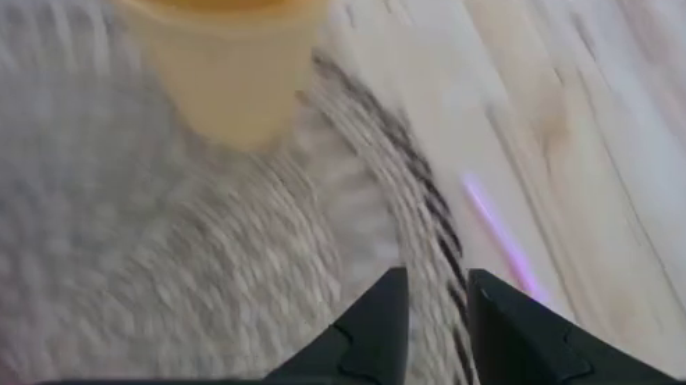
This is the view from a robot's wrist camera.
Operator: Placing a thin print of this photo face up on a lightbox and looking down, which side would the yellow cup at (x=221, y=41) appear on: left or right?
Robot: left
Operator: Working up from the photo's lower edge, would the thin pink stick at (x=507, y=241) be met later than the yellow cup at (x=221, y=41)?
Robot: no
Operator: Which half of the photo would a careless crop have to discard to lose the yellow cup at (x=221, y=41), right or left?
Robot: left
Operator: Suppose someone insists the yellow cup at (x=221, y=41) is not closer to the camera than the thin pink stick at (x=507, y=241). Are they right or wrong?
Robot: wrong
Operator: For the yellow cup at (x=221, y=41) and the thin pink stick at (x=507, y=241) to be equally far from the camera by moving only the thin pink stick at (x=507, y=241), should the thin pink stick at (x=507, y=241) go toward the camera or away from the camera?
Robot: toward the camera
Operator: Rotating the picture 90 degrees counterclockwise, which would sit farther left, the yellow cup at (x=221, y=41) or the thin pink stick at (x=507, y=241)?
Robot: the yellow cup
